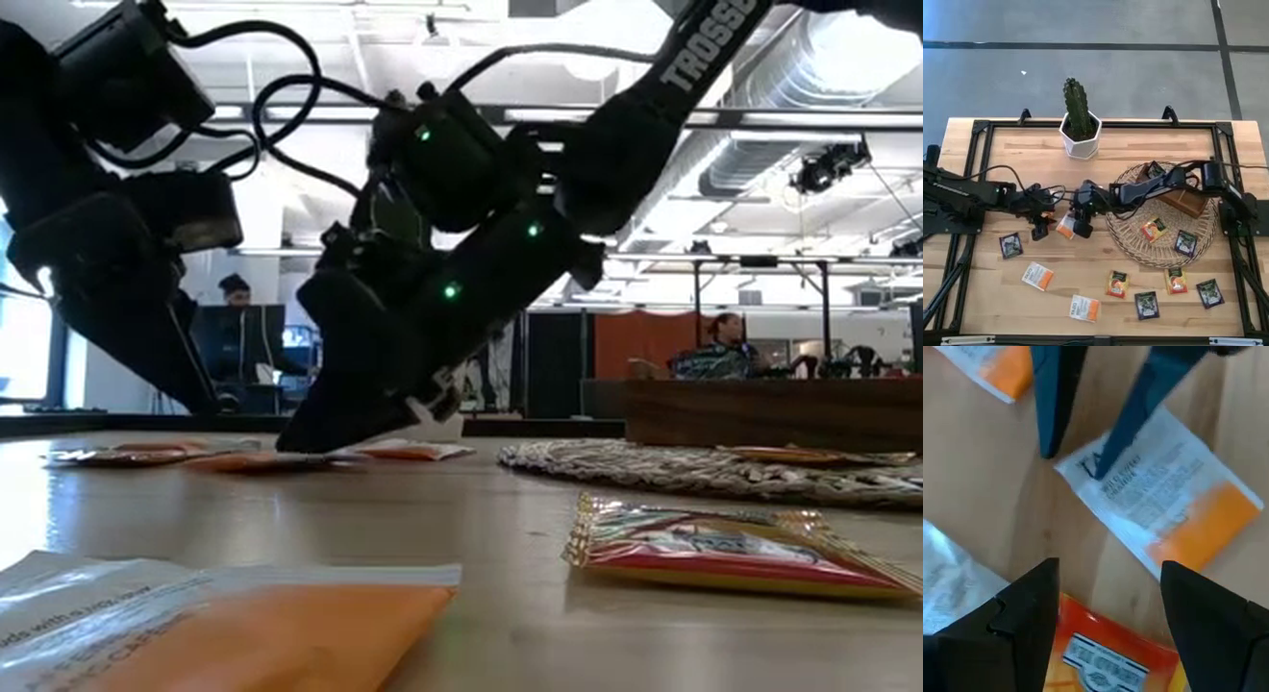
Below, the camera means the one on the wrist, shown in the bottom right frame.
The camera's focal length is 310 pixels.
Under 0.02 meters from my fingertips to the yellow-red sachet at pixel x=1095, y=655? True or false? false
